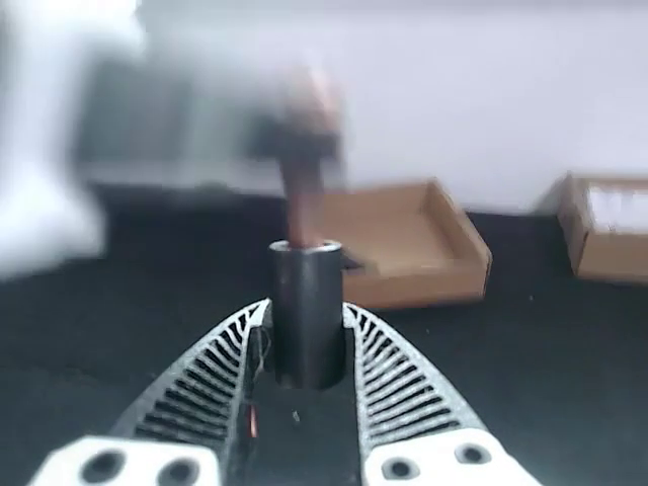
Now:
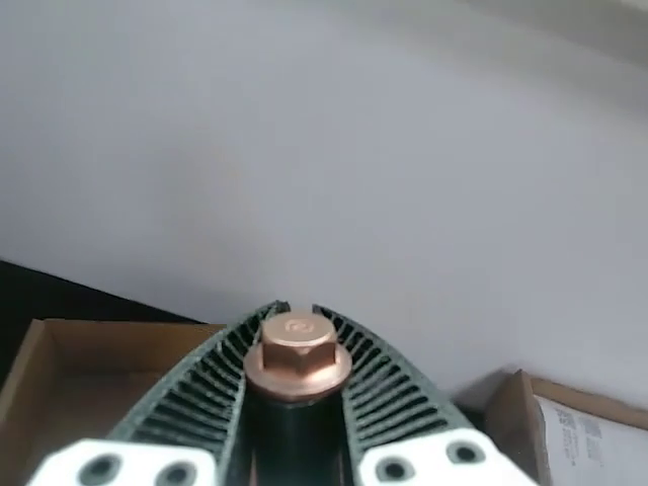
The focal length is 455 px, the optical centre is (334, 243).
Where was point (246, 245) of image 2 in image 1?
[400, 148]
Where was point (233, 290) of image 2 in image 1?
[396, 179]
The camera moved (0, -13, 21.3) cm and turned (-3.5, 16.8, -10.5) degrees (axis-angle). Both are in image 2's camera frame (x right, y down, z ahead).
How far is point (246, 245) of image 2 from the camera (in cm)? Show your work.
Same point in image 1: (400, 148)
Lens distortion: small
Without the rotation = (400, 148) rotated by (3.5, -16.8, 10.5) degrees = (285, 121)
Disparity in y = 121 - 245 = -124 px
Pixels from centre = 121 - 243 = -122 px
Depth = (focal length * move down - pixels from centre * move ahead) / disparity = (455 * (-13) - (-122) * 21.3) / (-124) = (-5915 - (-2598.6)) / (-124) = -3316.4 / (-124) = 26.7 cm
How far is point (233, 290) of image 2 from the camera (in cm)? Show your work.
Same point in image 1: (396, 179)
Lens distortion: small
Without the rotation = (396, 179) rotated by (3.5, -16.8, 10.5) degrees = (276, 151)
Disparity in y = 151 - 290 = -139 px
Pixels from centre = 151 - 243 = -92 px
Depth = (focal length * move down - pixels from centre * move ahead) / disparity = (455 * (-13) - (-92) * 21.3) / (-139) = (-5915 - (-1959.6)) / (-139) = -3955.4 / (-139) = 28.5 cm
